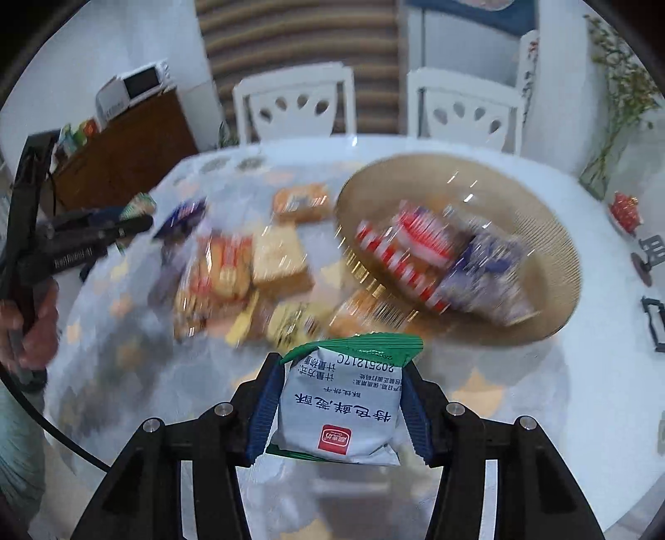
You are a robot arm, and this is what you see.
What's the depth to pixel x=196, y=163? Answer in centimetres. 54.8 centimetres
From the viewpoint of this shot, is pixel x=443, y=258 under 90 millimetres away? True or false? false
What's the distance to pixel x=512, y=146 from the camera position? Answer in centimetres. 54.0 centimetres
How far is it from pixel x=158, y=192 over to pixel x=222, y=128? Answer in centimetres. 156.3 centimetres
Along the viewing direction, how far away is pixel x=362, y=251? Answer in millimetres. 226 millimetres
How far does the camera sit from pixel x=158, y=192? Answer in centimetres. 46.2 centimetres
